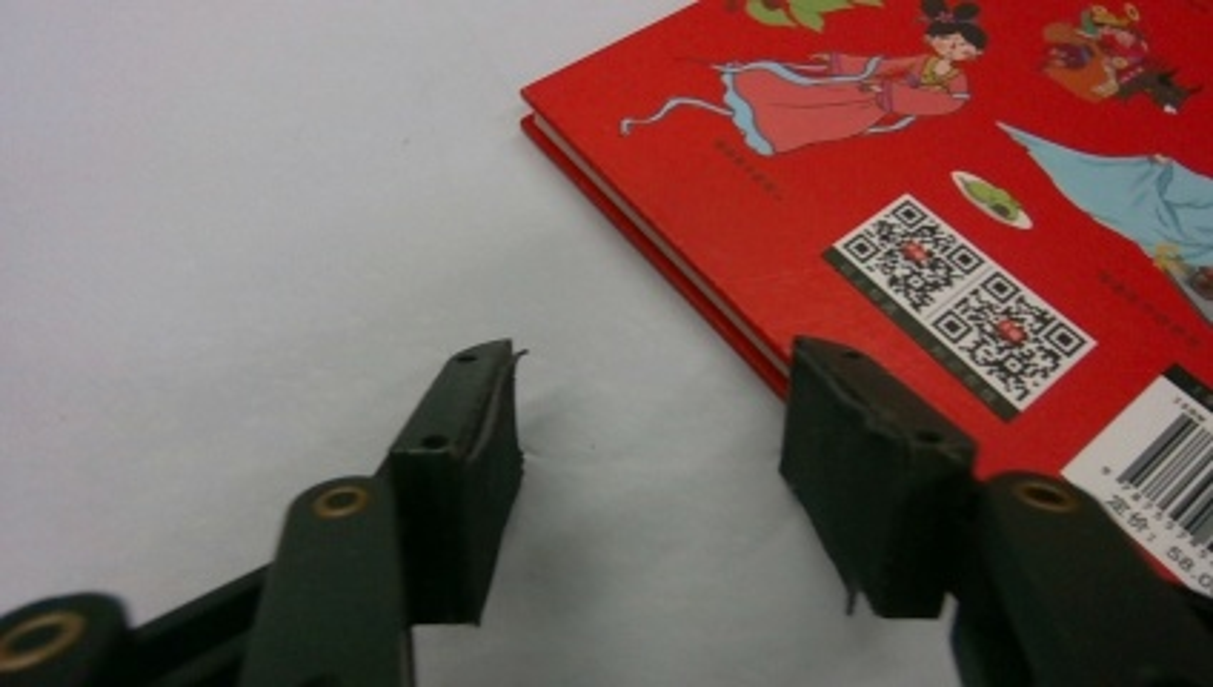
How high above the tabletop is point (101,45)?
0mm.
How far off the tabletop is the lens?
106mm.
